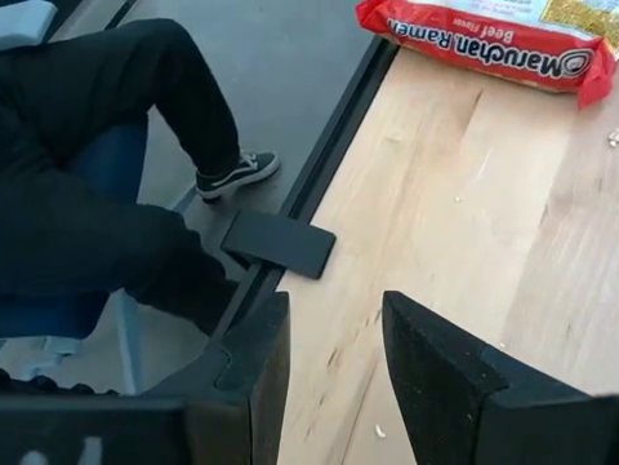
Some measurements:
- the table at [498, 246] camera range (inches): 8
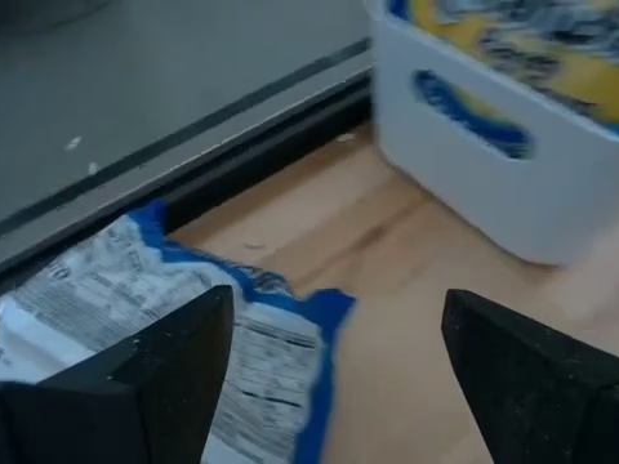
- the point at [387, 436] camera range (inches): 6
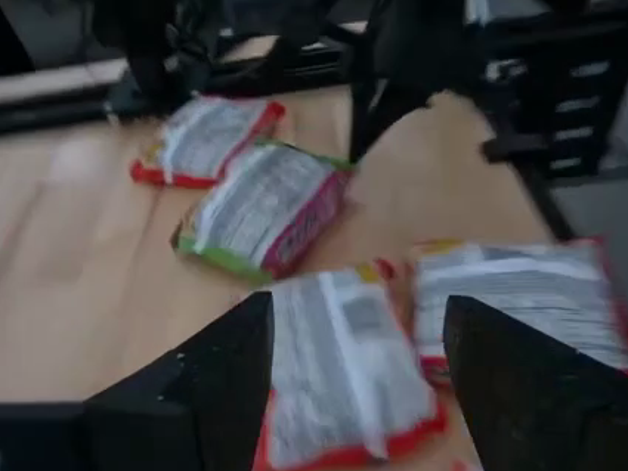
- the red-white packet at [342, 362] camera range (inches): 11
